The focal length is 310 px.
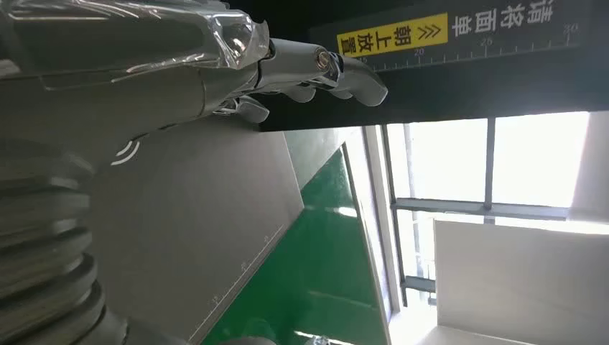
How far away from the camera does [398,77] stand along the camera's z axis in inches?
10.75

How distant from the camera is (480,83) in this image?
0.245 m

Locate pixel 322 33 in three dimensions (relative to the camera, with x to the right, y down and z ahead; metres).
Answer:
(0.017, -0.130, 0.285)

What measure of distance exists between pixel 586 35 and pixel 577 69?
2.2 centimetres

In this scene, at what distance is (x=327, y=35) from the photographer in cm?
28.4

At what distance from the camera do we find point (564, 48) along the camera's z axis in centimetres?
21.2

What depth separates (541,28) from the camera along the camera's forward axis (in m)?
0.213

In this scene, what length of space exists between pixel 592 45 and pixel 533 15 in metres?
0.042

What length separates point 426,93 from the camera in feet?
0.880

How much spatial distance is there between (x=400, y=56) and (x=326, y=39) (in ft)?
0.227

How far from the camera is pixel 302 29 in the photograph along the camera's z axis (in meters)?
0.292

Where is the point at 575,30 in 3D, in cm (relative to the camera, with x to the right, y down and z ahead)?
(18.1, -9.6, 20.6)

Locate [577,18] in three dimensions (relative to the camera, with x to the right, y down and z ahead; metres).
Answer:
(0.179, -0.103, 0.203)

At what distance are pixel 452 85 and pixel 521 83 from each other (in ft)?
0.158

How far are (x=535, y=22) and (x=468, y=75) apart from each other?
0.052 meters

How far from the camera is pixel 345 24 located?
10.72 inches

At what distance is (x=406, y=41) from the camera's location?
0.841 ft
